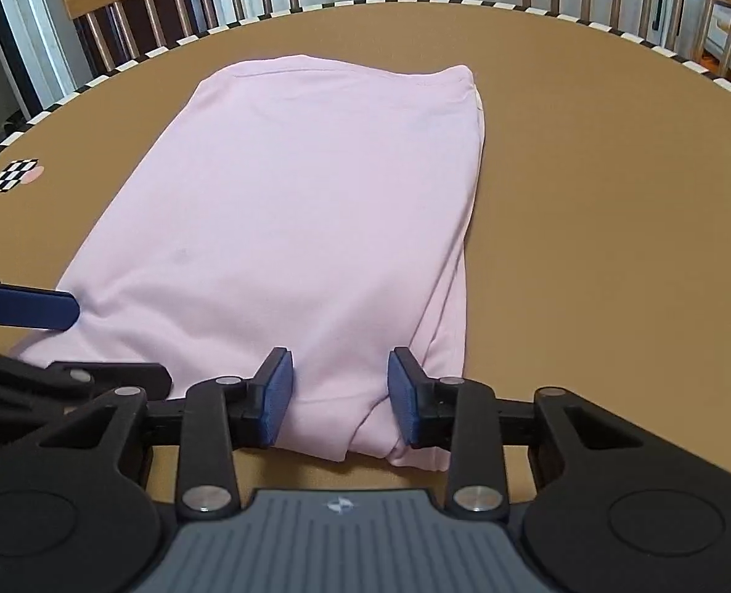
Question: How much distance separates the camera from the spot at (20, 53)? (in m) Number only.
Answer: 1.269

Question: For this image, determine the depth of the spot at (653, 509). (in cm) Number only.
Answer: 5.0

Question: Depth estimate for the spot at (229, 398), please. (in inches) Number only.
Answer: 3.8

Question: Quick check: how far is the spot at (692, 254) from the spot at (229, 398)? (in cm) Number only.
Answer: 27.8

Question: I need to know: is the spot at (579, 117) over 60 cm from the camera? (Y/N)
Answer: N

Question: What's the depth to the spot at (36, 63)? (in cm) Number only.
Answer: 134.2

